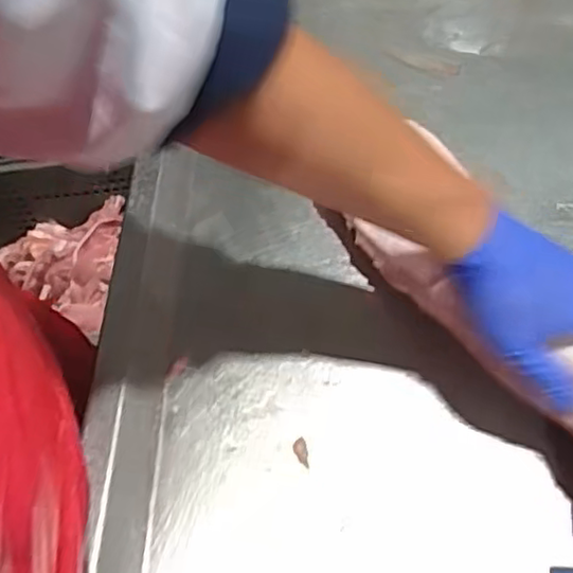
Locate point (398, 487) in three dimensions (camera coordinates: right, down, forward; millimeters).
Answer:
(79, 136, 484)

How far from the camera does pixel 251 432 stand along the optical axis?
1.689 feet

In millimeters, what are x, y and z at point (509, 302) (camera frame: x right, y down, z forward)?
(137, 9, 405)

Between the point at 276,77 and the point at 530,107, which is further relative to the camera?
the point at 530,107

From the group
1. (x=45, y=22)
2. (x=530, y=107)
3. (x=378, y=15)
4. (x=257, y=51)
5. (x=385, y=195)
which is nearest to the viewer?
(x=45, y=22)

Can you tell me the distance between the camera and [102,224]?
3.792 ft

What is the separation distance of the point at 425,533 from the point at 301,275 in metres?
0.219

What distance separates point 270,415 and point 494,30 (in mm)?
509

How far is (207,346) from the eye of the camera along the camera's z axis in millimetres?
551

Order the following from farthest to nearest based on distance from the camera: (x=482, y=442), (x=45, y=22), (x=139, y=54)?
(x=482, y=442)
(x=139, y=54)
(x=45, y=22)

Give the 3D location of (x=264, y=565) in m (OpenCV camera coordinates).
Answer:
(-0.012, 0.177, 0.472)

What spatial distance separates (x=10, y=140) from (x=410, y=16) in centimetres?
57.1

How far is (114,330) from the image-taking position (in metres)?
0.545

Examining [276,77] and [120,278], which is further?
[120,278]

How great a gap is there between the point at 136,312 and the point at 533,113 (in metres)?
0.431

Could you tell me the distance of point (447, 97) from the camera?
675 mm

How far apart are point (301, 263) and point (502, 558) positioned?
26.8cm

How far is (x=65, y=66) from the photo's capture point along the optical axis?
0.941 feet

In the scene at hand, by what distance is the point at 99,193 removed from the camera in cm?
120.6

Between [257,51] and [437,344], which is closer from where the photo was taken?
[257,51]

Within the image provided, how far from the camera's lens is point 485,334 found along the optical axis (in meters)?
0.419

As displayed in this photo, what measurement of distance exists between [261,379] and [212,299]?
0.081m

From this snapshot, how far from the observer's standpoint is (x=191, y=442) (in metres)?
0.514
